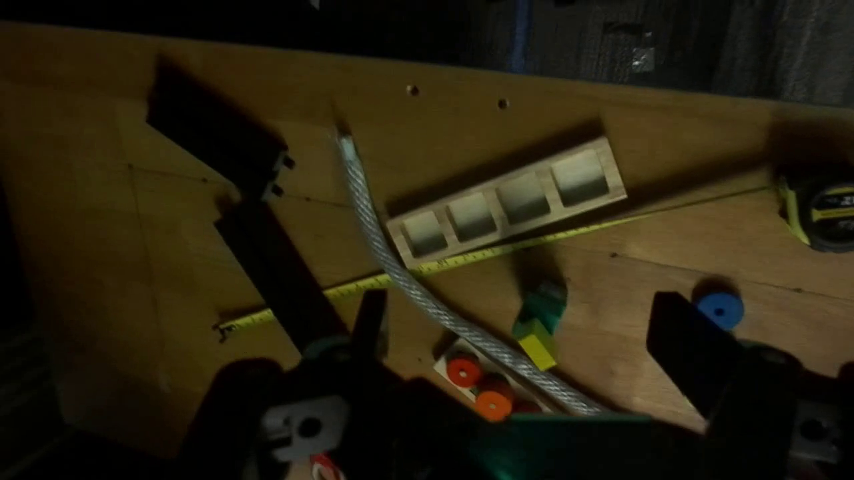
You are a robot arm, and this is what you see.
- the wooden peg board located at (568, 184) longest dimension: 21.0 centimeters
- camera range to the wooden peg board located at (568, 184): 41.9 centimeters
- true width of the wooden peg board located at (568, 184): 5.4 centimeters
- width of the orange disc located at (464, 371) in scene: 3.5 centimeters
